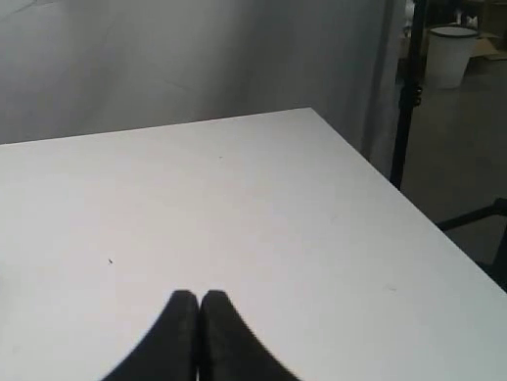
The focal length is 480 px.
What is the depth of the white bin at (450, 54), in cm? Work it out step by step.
Actual size: about 36.6 cm
Edge pixels: (449, 88), (454, 25)
Size in pixels = sqrt((454 - 449)^2 + (88 - 25)^2) = 63 px
Distance from the camera = focal length * actual size / size in pixels = 480 * 36.6 / 63 = 278.9 cm
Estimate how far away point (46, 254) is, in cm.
43.4
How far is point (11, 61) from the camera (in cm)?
74.9
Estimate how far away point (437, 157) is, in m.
2.09
